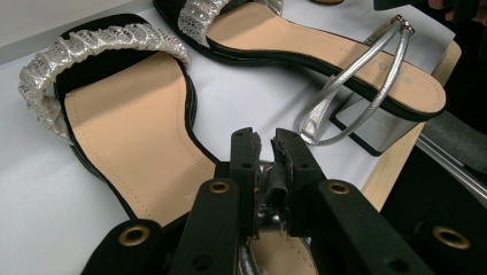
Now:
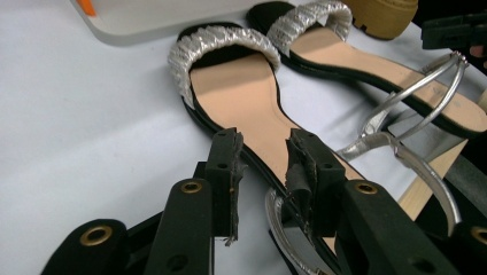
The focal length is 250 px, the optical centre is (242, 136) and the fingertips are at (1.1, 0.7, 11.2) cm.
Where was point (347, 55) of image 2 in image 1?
[281, 34]
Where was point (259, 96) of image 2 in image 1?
[161, 111]
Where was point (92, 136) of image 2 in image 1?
out of view
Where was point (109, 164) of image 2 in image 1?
out of view
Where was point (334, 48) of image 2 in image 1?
[266, 27]
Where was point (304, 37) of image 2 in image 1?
[228, 18]
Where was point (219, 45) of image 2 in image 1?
[78, 58]
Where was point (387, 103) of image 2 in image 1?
[326, 91]
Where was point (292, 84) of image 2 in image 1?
[216, 80]
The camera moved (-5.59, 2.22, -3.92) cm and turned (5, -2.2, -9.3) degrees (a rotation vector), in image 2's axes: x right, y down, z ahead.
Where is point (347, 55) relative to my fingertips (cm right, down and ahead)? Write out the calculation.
Match in image 1: (281, 34)
Lens distortion: small
Without the rotation = (281, 34) rotated by (-5, 2.2, 9.3) degrees = (303, 66)
Shift in x = 303 − 347 = -44 px
Pixels from centre = 303 − 242 = 61 px
Depth = (focal length × move right − pixels from centre × move ahead) ÷ shift = (250 × (-5.59) − 61 × (-3.92)) ÷ (-44) = (-1397.5 − (-239.12)) ÷ (-44) = -1158.38 ÷ (-44) = 26.3 cm
Right of the camera ≈ 11.2 cm
Down from the camera ≈ -8.7 cm
Offset = (right, down, depth) − fingertips = (11.2, -8.7, 26.3) − (1.1, 0.7, 11.2) = (10.1, -9.4, 15.1) cm
Is that point where the fingertips would close? no
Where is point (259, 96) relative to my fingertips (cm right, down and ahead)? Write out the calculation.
Match in image 1: (161, 111)
Lens distortion: small
Without the rotation = (161, 111) rotated by (-5, 2.2, 9.3) degrees = (175, 121)
Shift in x = 175 − 259 = -84 px
Pixels from centre = 175 − 242 = -67 px
Depth = (focal length × move right − pixels from centre × move ahead) ÷ shift = (250 × (-5.59) − (-67) × (-3.92)) ÷ (-84) = (-1397.5 − 262.64) ÷ (-84) = -1660.14 ÷ (-84) = 19.8 cm
Right of the camera = (x − centre x) × depth ÷ focal length = (259 − 242) × 19.8 ÷ 250 = 1.3 cm
Down from the camera = (y − centre y) × depth ÷ focal length = (96 − 136) × 19.8 ÷ 250 = -3.2 cm
Offset = (right, down, depth) − fingertips = (1.3, -3.2, 19.8) − (1.1, 0.7, 11.2) = (0.2, -3.9, 8.6) cm
Is that point where the fingertips would close? no
